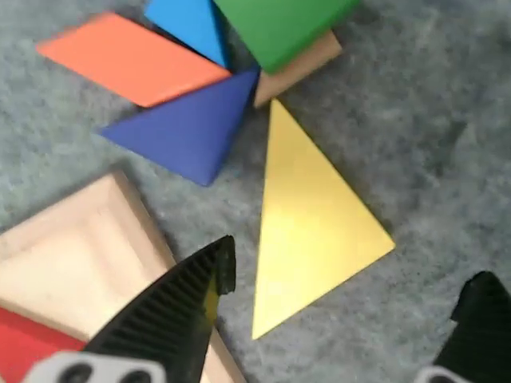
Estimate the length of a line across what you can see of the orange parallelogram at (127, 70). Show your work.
Real span ≈ 2.5 cm
Edge pixels: (116, 93), (149, 30)
Span in the image = √((149 - 116)² + (93 - 30)²) = 71 px
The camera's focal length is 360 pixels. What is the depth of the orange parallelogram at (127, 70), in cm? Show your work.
Depth = focal length × real span / span in the image = 360 × 2.5 / 71 = 12.7 cm
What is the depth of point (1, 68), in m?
0.149
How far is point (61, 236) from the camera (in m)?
0.162
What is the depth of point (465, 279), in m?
0.136
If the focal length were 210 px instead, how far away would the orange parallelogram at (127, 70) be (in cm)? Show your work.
Depth = focal length × real span / span in the image = 210 × 2.5 / 71 = 7.4 cm
